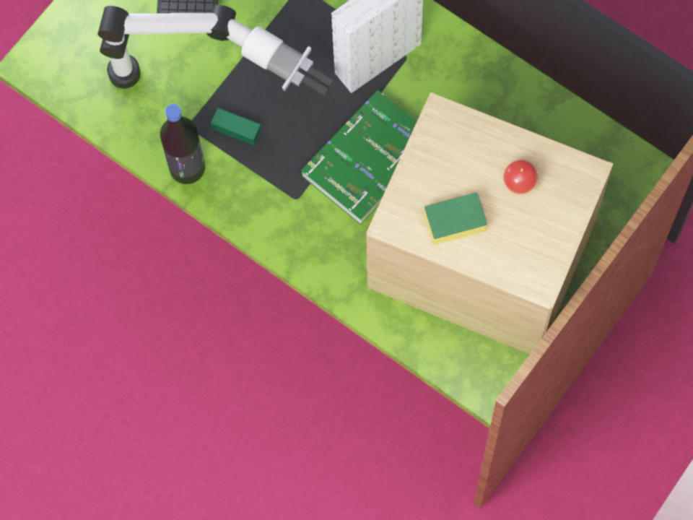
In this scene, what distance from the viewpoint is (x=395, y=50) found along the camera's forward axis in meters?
4.162

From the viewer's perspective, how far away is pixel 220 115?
4.150 m

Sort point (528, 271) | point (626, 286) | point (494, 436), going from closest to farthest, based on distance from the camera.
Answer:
1. point (528, 271)
2. point (494, 436)
3. point (626, 286)

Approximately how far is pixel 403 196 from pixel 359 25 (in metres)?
0.383

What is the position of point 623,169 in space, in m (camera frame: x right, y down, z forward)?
(0.577, -0.189, 4.136)

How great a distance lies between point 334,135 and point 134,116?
428 mm

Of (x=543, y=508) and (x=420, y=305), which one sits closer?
(x=420, y=305)

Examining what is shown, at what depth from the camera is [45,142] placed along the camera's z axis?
16.246ft

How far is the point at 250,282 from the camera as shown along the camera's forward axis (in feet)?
15.833

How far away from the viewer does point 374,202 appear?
4.086 m

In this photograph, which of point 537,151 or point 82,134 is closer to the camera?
point 537,151

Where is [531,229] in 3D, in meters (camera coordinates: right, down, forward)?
(0.350, -0.058, 3.751)

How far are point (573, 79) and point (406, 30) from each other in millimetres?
502

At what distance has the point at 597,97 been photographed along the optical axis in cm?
442.6

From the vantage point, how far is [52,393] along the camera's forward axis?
4744 millimetres

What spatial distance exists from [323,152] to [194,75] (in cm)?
33.8

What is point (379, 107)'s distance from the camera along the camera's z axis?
4.154 metres
